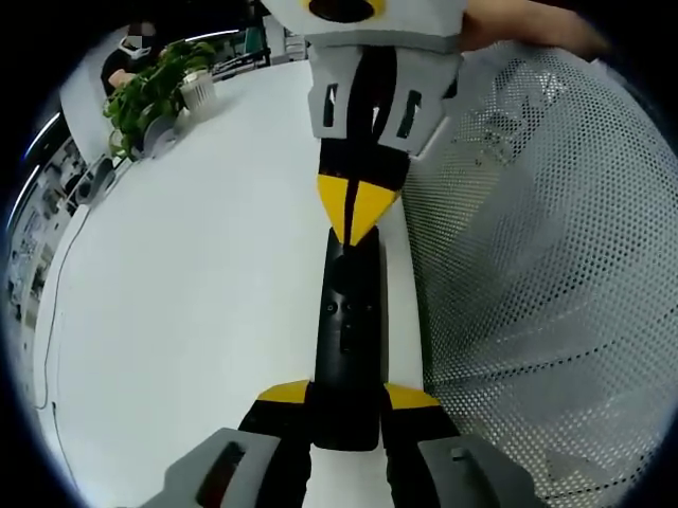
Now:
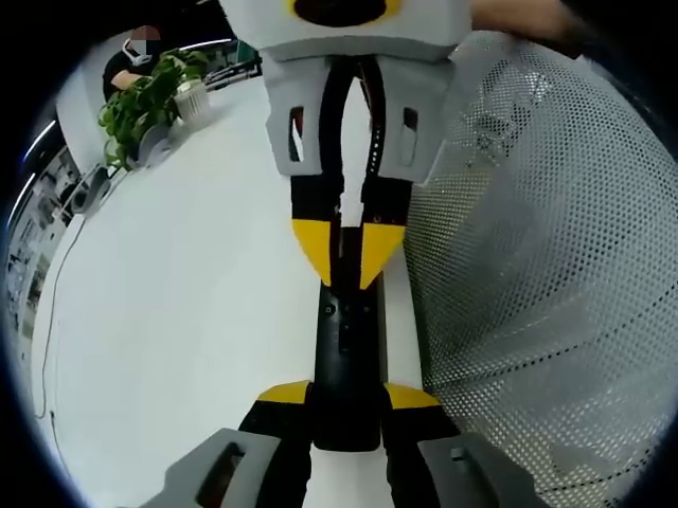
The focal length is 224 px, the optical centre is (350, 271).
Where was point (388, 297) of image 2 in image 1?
[391, 296]
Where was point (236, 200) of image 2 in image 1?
[241, 191]
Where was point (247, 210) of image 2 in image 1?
[251, 201]
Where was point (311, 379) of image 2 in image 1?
[312, 378]
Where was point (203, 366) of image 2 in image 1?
[204, 360]
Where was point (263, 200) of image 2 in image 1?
[268, 192]
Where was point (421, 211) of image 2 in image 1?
[429, 207]
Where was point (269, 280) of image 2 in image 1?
[272, 275]
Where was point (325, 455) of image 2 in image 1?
[325, 455]
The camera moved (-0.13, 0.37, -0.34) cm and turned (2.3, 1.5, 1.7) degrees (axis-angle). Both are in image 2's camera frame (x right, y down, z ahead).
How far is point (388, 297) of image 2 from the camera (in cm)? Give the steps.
Match in image 1: (391, 296)
Lens distortion: small
Without the rotation = (391, 296) rotated by (-2.3, -1.5, -1.7) degrees = (386, 304)
Disparity in y = 304 - 297 = 7 px, too small to triangulate
Estimated depth ≈ 15.7 cm
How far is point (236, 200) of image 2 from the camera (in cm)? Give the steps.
Match in image 1: (241, 191)
Lens distortion: too large to triangulate
Estimated depth ≈ 21.5 cm
